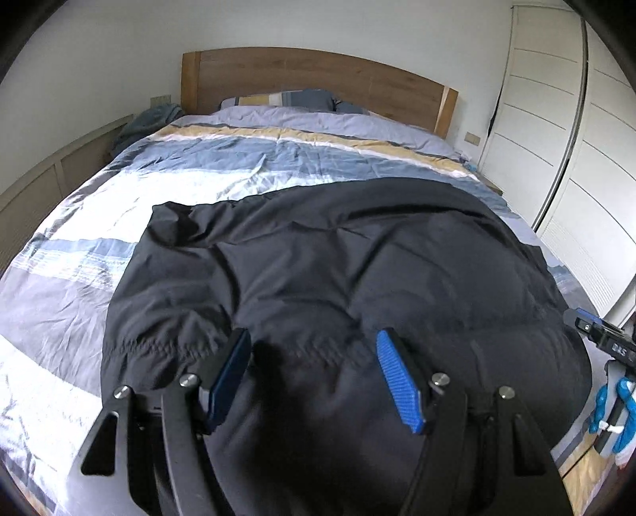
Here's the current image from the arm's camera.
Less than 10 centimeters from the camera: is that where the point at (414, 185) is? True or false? False
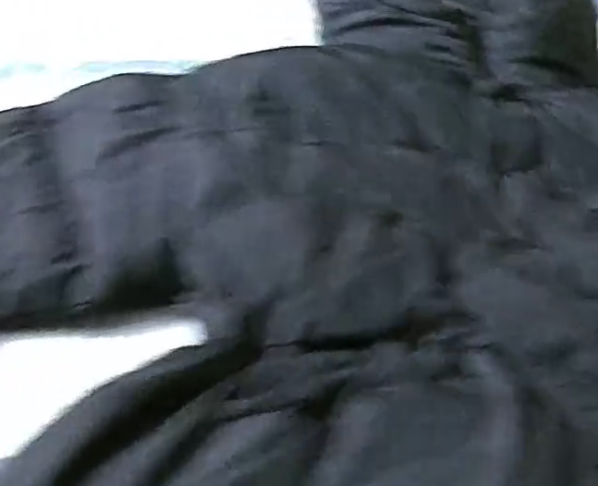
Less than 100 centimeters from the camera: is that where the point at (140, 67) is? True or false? True
